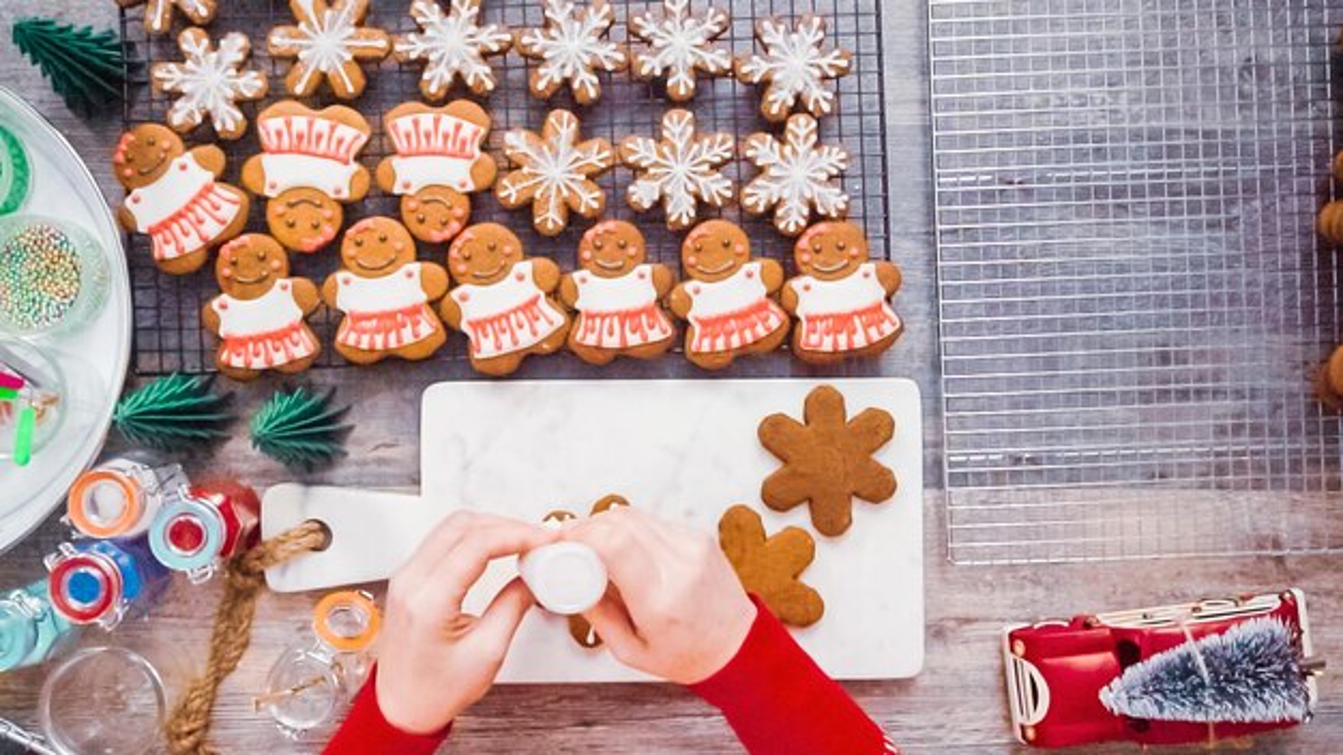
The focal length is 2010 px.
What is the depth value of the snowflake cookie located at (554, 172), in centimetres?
116 cm.
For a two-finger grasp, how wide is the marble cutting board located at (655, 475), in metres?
0.18 m.
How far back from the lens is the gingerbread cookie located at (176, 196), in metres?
1.16 m.
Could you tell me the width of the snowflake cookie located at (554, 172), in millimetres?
69 mm.
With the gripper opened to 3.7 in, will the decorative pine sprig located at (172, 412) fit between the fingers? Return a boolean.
True
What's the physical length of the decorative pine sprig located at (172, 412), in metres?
0.07 m.
